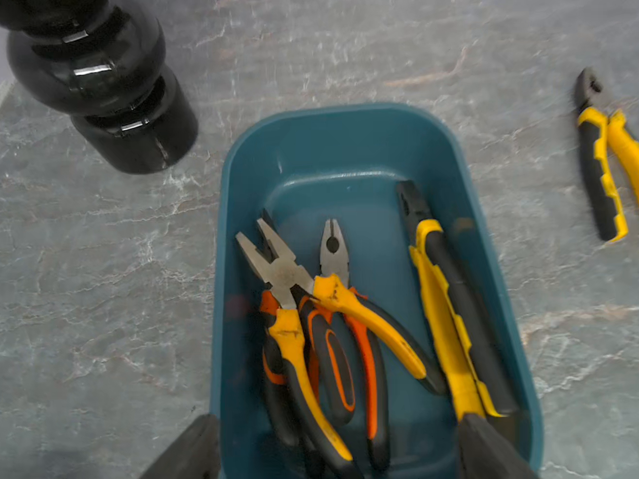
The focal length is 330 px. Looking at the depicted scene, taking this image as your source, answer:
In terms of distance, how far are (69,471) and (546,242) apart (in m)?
0.38

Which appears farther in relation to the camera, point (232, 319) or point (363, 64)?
point (363, 64)

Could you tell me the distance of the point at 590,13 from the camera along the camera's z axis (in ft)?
1.24

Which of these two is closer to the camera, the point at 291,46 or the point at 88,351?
the point at 88,351

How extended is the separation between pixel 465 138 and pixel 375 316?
198 mm

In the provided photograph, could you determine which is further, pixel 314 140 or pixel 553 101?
pixel 553 101

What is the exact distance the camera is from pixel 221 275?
0.644ft

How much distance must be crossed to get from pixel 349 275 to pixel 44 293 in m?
0.25

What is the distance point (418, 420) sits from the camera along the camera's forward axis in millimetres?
216

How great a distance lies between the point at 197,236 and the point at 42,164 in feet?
0.59

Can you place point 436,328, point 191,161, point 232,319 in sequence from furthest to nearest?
point 191,161
point 436,328
point 232,319

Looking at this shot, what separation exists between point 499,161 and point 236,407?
0.942 feet

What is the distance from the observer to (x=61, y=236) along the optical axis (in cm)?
29.2

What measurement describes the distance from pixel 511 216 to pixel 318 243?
165mm

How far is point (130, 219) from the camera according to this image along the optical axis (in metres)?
0.29

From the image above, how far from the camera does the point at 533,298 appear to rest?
0.24m

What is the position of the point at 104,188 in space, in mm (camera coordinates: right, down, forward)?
(-196, -44, 310)

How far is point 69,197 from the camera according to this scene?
12.15 inches

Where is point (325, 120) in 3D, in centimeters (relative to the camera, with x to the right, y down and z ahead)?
(0.5, -8.4, 25.1)

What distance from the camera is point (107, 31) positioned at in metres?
0.23

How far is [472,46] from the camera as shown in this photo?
0.36 metres

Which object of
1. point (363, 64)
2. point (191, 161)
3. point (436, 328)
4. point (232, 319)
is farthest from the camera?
point (363, 64)

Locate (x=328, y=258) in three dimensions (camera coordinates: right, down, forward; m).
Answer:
(0.008, 0.014, 0.248)
